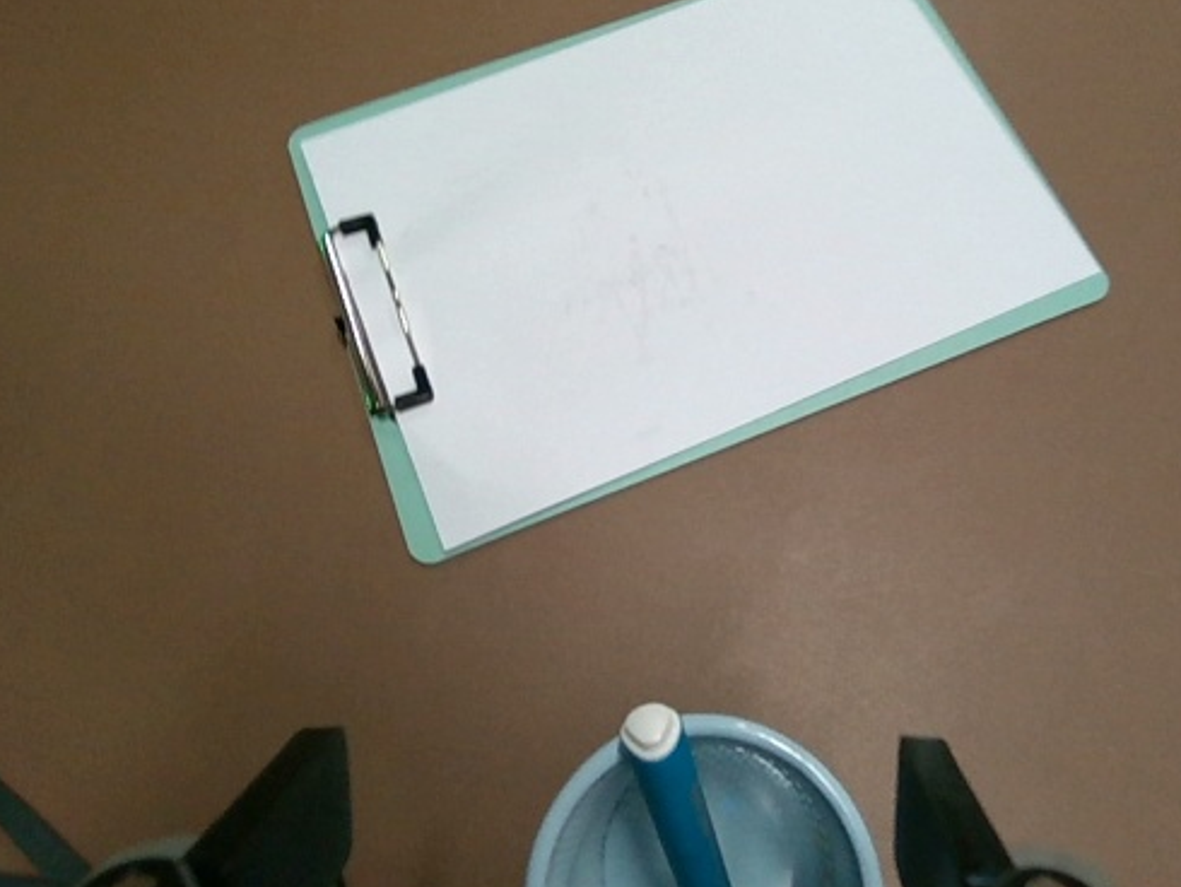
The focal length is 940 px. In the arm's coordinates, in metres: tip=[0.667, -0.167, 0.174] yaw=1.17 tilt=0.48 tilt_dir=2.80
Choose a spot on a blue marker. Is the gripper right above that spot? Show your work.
Blue marker: pixel (656, 750)
Going straight down, the gripper lands at: (656, 761)
Error right in the image ≈ 0.000 m
Error up in the image ≈ 0.002 m
Image right, in the arm's axes = (cos(yaw), sin(yaw)) = (cos(1.17), sin(1.17)) = (0.390, 0.921)
Image up, in the arm's axes = (-sin(yaw), cos(yaw)) = (-0.921, 0.390)
Move = error right × image right + error up × image up = 0.000 × (0.390, 0.921) + 0.002 × (-0.921, 0.390) = (-0.002, 0.001) m
New position = tip + move = (0.667, -0.167) + (-0.002, 0.001) = (0.665, -0.166) m
Length of the move = √((-0.002)² + 0.001²) = 0.002 m
Lined up (within 0.02 m)? 0.002 < 0.02, so yes
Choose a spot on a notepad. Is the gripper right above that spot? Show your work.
Notepad: pixel (678, 227)
Going straight down, the gripper lands at: (656, 761)
Error right in the image ≈ 0.003 m
Error up in the image ≈ 0.221 m
Image right, in the arm's axes = (cos(yaw), sin(yaw)) = (cos(1.17), sin(1.17)) = (0.390, 0.921)
Image up, in the arm's axes = (-sin(yaw), cos(yaw)) = (-0.921, 0.390)
Move = error right × image right + error up × image up = 0.003 × (0.390, 0.921) + 0.221 × (-0.921, 0.390) = (-0.202, 0.089) m
New position = tip + move = (0.667, -0.167) + (-0.202, 0.089) = (0.465, -0.078) m
Length of the move = √((-0.202)² + 0.089²) = 0.221 m
Lined up (within 0.02 m)? 0.221 ≥ 0.02, so no
